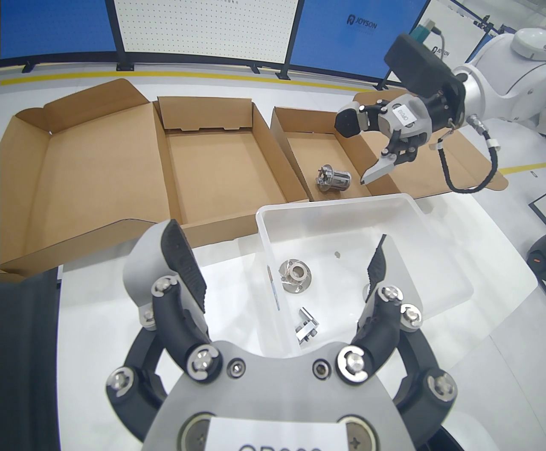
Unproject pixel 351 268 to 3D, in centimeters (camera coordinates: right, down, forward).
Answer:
(14.7, 7.7, 37.6)

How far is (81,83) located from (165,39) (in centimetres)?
66.4

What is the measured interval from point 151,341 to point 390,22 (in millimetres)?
2719

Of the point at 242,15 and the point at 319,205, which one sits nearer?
the point at 319,205

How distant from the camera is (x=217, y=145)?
0.469 meters

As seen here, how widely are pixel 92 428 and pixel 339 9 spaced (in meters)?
2.479

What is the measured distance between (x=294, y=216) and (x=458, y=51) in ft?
11.685

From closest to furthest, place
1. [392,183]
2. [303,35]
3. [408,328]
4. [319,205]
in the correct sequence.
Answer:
[408,328] → [319,205] → [392,183] → [303,35]

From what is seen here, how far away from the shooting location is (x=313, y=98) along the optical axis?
6.031 feet

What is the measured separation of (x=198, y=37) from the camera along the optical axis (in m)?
1.475

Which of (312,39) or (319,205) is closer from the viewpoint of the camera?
(319,205)

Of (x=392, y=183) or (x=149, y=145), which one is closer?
(x=149, y=145)

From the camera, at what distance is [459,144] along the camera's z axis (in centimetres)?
49.2

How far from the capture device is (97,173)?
32.1 centimetres

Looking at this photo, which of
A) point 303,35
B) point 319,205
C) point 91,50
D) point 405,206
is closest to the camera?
point 319,205

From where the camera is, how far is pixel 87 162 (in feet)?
1.091

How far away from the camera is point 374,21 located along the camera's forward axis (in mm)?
1645

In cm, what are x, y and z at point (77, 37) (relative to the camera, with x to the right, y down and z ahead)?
(-128.5, -125.0, 117.7)

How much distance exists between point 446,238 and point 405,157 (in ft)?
1.093

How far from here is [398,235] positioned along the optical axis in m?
0.400

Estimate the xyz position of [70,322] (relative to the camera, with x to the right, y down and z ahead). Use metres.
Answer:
(-0.264, 0.125, 0.249)

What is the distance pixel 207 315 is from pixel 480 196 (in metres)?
2.236

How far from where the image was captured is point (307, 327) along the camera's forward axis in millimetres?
290
